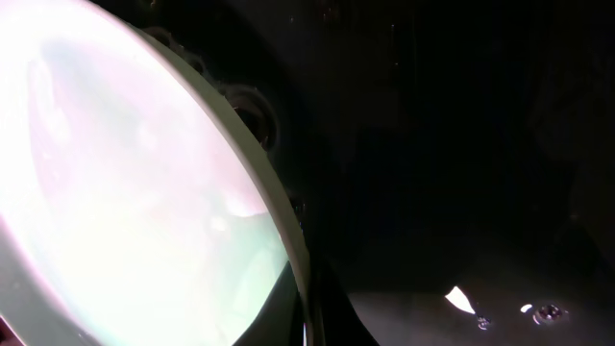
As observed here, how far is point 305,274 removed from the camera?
0.08 meters

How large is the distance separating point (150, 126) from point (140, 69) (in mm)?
19

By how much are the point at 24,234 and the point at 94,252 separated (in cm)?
4.3

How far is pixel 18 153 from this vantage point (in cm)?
14.2

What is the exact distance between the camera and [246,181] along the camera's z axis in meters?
0.10

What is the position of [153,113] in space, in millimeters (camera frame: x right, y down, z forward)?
(-51, -20, 106)

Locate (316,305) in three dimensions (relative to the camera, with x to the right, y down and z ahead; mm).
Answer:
(3, 30, 69)

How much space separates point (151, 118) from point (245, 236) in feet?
0.17

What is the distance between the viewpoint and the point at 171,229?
122mm

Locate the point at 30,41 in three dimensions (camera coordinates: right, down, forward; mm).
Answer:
(-98, -46, 111)

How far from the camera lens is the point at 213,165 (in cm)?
10.4

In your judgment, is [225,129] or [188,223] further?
[188,223]

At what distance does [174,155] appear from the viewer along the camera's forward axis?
110 mm

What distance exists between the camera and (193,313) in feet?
0.43

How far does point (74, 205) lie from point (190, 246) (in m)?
0.07

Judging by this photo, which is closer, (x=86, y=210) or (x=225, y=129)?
(x=225, y=129)

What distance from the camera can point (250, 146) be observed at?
84mm

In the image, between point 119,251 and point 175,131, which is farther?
point 119,251

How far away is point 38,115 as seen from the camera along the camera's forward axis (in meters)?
0.13
